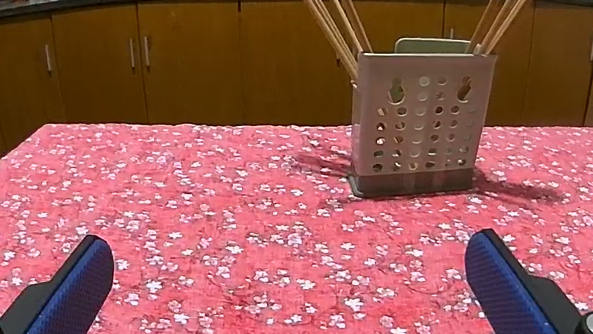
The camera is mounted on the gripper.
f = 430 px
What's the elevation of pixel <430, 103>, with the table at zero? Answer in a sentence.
It's 95 mm up.
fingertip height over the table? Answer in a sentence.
The tips are 140 mm up.
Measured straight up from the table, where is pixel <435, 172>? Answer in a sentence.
Its height is 22 mm.
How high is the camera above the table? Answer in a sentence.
It's 219 mm up.
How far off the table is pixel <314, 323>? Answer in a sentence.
It's 0 mm up.
